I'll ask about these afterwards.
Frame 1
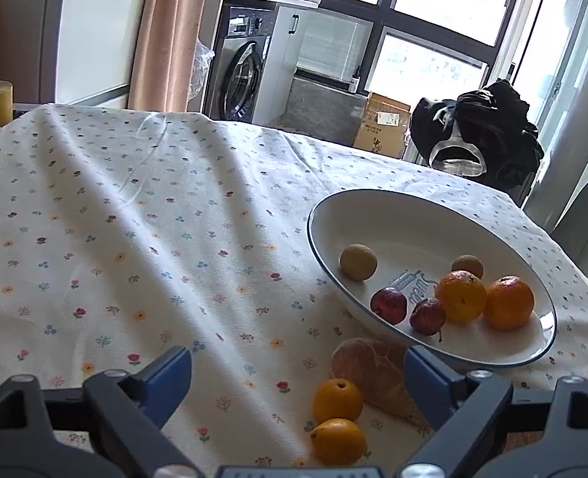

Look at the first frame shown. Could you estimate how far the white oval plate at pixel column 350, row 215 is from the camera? 35.0 cm
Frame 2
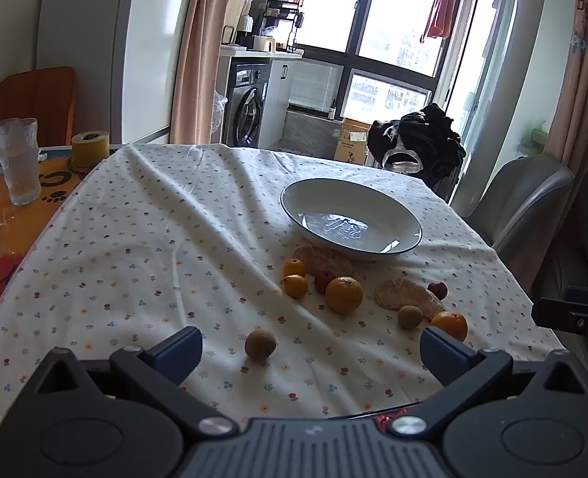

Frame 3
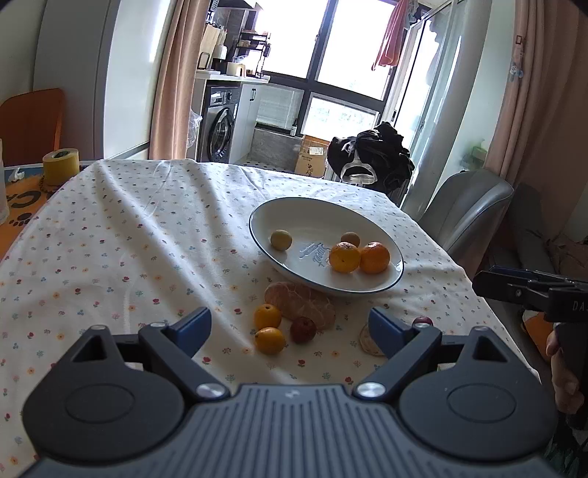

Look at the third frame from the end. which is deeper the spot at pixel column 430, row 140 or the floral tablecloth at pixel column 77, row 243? the spot at pixel column 430, row 140
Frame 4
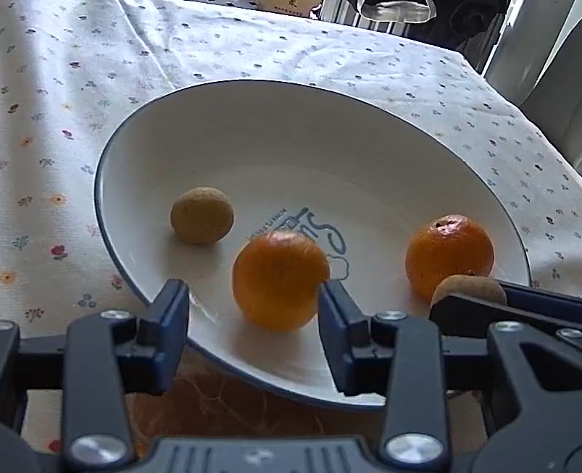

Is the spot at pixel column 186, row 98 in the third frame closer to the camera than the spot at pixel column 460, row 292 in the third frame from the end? no
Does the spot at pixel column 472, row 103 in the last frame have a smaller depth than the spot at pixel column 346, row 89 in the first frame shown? yes
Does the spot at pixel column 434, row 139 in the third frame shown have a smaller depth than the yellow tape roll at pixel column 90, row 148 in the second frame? no
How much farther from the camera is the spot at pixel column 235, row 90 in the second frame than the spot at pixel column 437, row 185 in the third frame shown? 46.3 cm
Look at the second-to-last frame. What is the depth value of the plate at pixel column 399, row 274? 32.0 cm
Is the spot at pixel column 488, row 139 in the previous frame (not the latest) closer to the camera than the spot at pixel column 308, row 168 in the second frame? no
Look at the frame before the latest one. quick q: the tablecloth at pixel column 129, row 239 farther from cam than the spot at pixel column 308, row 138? no
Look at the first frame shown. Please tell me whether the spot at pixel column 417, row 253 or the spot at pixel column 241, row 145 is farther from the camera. the spot at pixel column 241, row 145
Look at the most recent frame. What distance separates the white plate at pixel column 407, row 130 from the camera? 31.6 cm
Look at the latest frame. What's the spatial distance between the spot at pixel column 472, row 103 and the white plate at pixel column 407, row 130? 18.5 cm
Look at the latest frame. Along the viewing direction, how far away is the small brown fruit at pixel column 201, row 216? 23.9 cm
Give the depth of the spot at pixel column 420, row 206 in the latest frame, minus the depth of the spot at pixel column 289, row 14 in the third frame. -185.8 cm
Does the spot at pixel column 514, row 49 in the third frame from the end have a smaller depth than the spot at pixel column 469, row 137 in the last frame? no
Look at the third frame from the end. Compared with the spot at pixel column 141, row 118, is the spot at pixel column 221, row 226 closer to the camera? yes
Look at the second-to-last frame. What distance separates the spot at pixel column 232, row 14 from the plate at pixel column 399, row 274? 313.4 cm
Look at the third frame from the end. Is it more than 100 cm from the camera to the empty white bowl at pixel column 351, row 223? no
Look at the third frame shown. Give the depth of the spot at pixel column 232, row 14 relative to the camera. 207.7 cm
